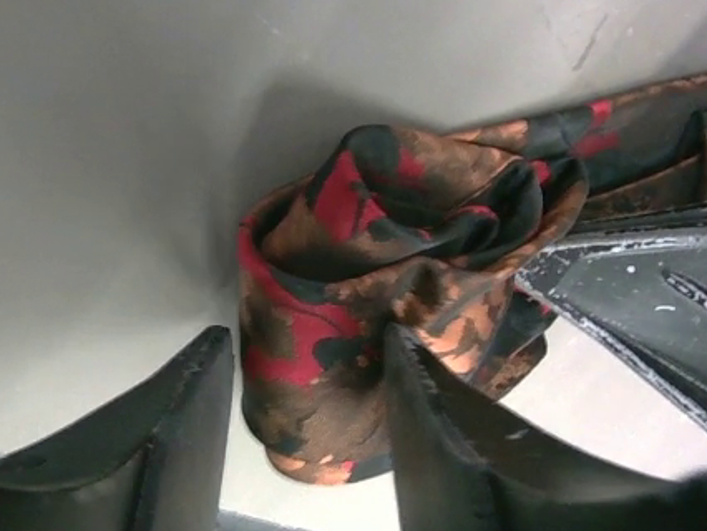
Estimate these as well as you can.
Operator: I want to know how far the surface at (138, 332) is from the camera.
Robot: Approx. 0.148 m
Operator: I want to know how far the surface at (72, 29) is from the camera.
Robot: Approx. 0.107 m
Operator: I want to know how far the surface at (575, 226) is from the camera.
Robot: Approx. 0.173 m
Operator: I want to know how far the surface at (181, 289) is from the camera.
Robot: Approx. 0.147 m
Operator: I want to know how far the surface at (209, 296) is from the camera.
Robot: Approx. 0.152 m
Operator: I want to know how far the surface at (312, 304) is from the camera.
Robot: Approx. 0.132 m
